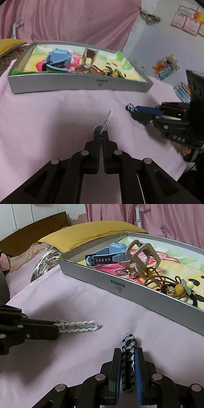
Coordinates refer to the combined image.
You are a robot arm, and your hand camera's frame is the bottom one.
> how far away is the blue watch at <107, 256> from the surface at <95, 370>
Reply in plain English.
The distance is about 7.3 inches.
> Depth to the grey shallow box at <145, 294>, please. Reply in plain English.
About 5.5 inches.
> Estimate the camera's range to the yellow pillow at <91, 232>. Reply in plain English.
Looks like 23.0 inches.
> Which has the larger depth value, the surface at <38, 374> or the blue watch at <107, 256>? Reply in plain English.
The blue watch at <107, 256> is deeper.
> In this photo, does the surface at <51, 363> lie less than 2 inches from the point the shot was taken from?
No
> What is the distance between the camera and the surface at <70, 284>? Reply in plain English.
The camera is 9.3 inches from the surface at <70, 284>.
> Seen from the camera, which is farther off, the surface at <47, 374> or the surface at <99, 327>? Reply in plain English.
The surface at <99, 327> is more distant.
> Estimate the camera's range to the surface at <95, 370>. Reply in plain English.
Somewhere near 4.6 inches.
